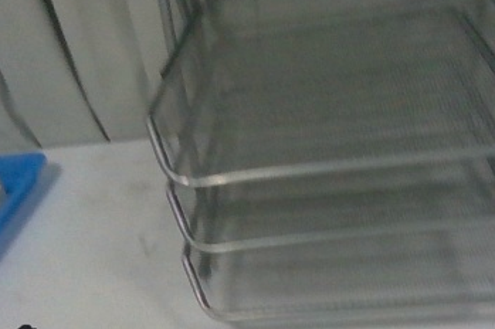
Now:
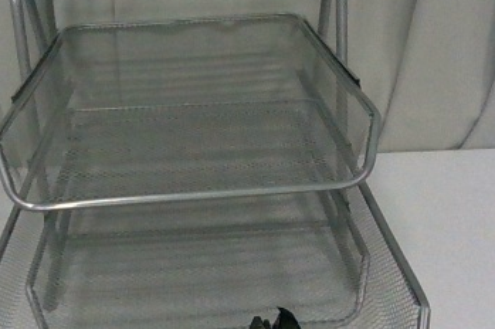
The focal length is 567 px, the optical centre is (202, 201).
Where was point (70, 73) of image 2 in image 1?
[213, 39]
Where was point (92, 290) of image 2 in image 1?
[245, 257]
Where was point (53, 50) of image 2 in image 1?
[196, 20]
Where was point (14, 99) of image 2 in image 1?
[164, 76]
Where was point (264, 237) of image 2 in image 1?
[424, 200]
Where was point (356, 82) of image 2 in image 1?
out of view
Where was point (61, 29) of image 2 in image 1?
out of view
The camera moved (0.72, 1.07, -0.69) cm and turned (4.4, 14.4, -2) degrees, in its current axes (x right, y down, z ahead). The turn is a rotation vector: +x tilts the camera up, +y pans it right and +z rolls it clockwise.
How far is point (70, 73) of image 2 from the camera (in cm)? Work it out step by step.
Same point in image 1: (213, 39)
Lens distortion: small
Corrected for the turn = (213, 39) rotated by (-4.4, -14.4, 2) degrees = (74, 80)
Disparity in y = 80 - 73 = 7 px, too small to triangulate
Depth by eye ≈ 67.0 cm
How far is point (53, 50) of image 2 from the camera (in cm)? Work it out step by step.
Same point in image 1: (196, 20)
Lens distortion: small
Corrected for the turn = (196, 20) rotated by (-4.4, -14.4, 2) degrees = (57, 59)
Disparity in y = 59 - 50 = 9 px, too small to triangulate
Depth by eye ≈ 56.0 cm
